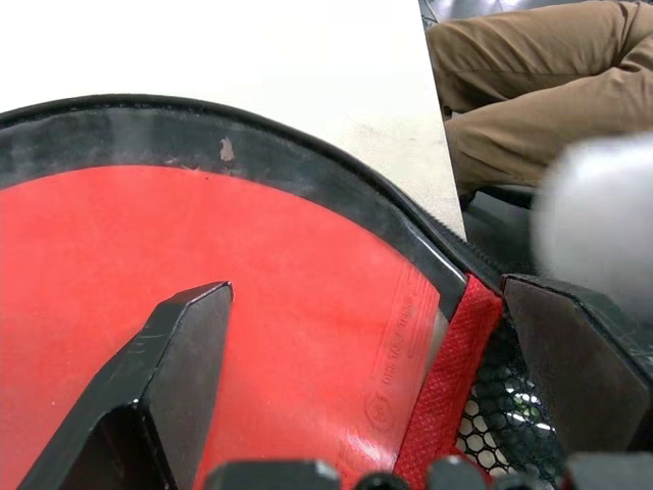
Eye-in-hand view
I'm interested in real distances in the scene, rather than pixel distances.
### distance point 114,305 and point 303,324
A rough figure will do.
2 inches.

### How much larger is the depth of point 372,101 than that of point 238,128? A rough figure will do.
2 inches.

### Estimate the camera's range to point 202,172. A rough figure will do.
5 inches.

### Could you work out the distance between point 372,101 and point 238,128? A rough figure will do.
3 inches.

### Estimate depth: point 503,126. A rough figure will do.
21 inches.

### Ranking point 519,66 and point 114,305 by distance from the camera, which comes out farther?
Point 519,66.

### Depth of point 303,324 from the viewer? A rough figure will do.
4 inches.

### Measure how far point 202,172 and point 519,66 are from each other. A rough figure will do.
23 inches.

